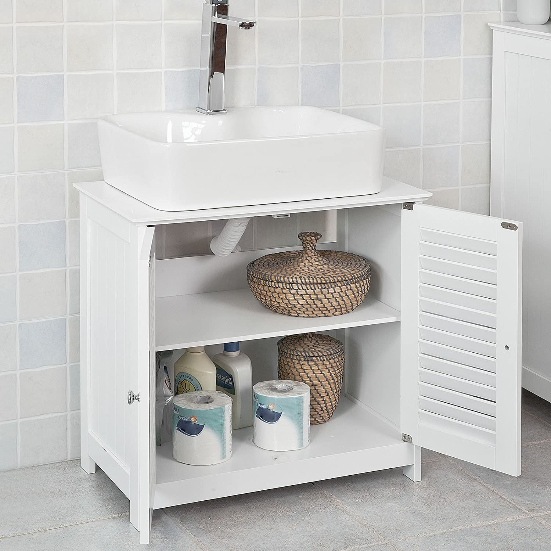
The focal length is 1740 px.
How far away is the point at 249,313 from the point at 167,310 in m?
0.20

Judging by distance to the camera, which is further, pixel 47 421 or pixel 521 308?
pixel 47 421

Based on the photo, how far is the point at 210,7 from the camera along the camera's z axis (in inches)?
158

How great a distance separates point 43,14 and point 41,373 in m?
0.91

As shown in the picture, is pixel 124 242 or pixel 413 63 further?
pixel 413 63

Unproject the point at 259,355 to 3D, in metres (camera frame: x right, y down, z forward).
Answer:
(-0.04, 0.22, 4.76)

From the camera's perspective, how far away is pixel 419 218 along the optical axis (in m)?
3.90

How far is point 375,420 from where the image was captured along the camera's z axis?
14.5ft

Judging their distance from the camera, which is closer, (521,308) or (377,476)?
(521,308)

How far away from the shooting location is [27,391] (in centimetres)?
432

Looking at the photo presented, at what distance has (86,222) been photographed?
4067 mm

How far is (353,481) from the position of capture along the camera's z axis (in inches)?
167

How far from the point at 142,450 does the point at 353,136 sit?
2.69 ft

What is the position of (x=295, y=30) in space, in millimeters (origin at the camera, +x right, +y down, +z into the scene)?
(51, -626, 4441)

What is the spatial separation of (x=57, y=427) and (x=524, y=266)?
4.61 ft

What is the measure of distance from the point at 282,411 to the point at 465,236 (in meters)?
0.65

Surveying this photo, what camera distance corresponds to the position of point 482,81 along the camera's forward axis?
4.91 m

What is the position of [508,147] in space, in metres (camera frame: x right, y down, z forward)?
(0.65, -0.36, 4.88)

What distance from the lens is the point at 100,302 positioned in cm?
396

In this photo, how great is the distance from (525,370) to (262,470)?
4.29ft

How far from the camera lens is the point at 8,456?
4342mm
